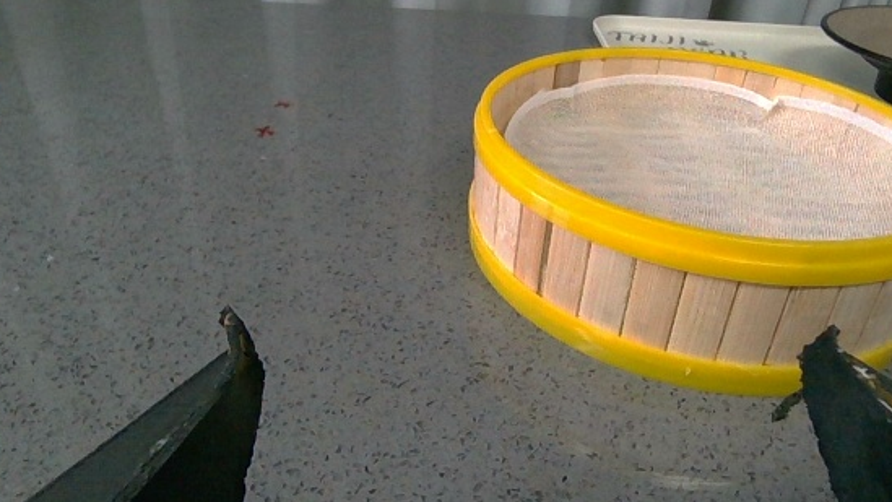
The side of the gripper that the wooden steamer basket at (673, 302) is on is the right.
To be level with the wooden steamer basket, the gripper must still advance 103mm.
